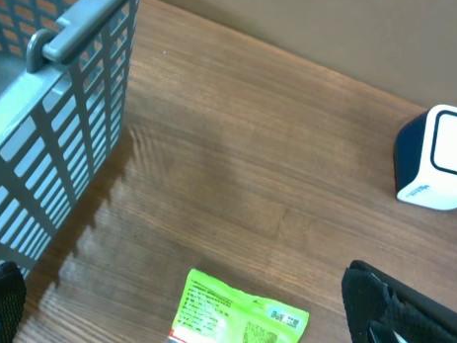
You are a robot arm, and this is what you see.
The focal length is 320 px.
(1) Compute the distance along the gripper's forward axis from the finger tips to the pale green printed packet. Report lengths in millimetres. Roughly is fine. Leave out the unit.
Solution: 166
(2) For the fingers to point straight at the pale green printed packet, how much horizontal and vertical travel is needed? Report lengths in millimetres. Roughly is fine. Leave out the unit. Positive means right and up.
Solution: (41, -224)
